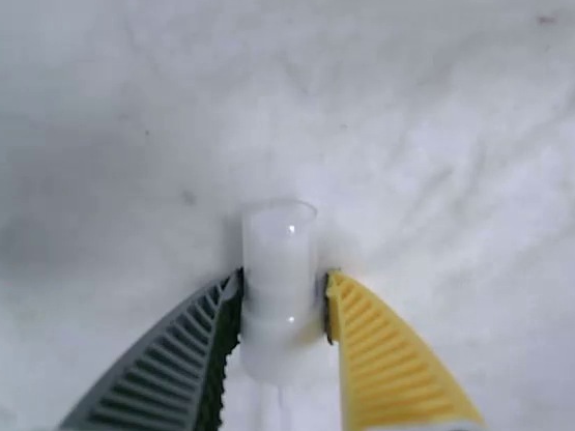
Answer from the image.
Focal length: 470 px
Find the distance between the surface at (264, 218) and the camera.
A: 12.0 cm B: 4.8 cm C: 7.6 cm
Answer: A
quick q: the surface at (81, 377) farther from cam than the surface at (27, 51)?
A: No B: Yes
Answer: B
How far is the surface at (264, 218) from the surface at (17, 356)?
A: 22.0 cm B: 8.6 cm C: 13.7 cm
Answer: B
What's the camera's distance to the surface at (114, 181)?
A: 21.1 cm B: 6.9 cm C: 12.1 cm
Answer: C
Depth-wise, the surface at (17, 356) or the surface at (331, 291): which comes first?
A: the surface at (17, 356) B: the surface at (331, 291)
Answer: B
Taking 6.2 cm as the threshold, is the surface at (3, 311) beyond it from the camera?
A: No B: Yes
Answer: B
